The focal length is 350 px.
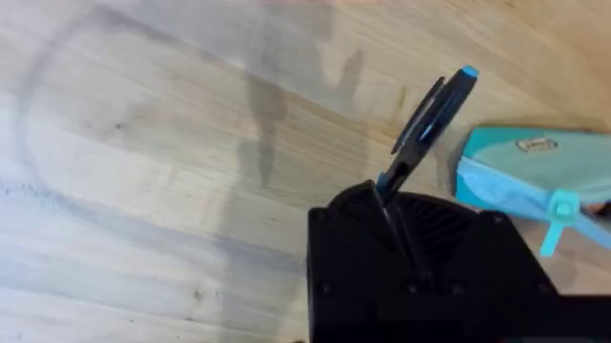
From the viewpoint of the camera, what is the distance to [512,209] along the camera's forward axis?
0.302m

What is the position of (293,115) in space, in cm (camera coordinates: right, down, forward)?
(-0.8, -5.0, 29.2)

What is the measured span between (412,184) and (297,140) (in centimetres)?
12.4

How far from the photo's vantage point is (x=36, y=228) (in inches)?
10.52

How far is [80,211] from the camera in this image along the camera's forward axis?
27.2cm

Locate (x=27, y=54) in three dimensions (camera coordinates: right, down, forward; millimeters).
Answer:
(-189, -83, 238)

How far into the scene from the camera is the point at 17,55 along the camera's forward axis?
237 millimetres

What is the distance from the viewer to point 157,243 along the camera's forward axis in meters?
0.292

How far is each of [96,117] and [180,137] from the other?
60 millimetres

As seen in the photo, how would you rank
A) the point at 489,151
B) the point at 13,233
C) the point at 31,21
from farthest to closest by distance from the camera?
the point at 489,151, the point at 13,233, the point at 31,21

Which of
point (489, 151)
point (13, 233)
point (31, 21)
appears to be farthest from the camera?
point (489, 151)

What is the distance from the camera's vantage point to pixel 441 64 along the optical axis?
31.2cm

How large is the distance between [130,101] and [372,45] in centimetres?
19.8

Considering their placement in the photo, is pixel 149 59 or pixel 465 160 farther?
pixel 465 160

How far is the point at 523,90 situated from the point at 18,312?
1.603 feet

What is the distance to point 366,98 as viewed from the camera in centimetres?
30.4

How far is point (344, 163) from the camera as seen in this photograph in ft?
1.031

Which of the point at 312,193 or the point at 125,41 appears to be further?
the point at 312,193

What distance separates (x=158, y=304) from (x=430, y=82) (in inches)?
12.30

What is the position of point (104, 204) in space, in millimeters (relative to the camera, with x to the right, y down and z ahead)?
(-156, 23, 274)

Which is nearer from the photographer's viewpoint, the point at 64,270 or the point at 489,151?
the point at 64,270

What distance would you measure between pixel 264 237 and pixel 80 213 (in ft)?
0.486

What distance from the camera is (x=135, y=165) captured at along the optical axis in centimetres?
27.2
